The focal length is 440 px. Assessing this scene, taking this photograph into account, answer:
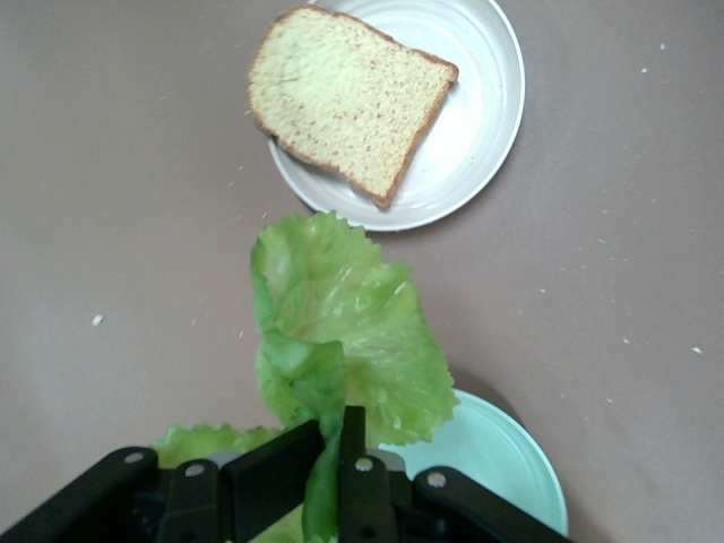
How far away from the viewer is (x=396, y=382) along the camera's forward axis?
0.627 ft

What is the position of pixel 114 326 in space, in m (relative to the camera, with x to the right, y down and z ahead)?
(-0.244, 0.052, 0.425)

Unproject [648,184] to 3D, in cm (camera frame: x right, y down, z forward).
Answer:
(20.5, -6.4, 31.4)

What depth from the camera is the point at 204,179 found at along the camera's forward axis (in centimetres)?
39.6

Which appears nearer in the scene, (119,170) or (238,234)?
(238,234)

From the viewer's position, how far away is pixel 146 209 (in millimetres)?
411

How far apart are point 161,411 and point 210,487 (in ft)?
1.191

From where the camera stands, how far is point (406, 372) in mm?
192

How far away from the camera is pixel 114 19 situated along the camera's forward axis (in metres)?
0.411

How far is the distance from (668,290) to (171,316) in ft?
1.356

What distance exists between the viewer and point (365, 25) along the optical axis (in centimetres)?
32.3

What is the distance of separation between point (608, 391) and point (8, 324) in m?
0.572

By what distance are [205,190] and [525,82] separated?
0.283 meters

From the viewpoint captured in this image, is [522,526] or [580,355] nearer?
[522,526]

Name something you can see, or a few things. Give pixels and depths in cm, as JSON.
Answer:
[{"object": "beige plate", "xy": [485, 136], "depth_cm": 32.6}, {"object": "bread", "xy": [344, 96], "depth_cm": 33.0}, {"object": "ruffled green lettuce leaf", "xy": [339, 316], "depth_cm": 18.8}]

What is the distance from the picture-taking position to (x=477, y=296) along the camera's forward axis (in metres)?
0.345

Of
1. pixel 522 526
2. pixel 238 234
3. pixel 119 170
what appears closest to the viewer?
pixel 522 526

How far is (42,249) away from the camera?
441 millimetres
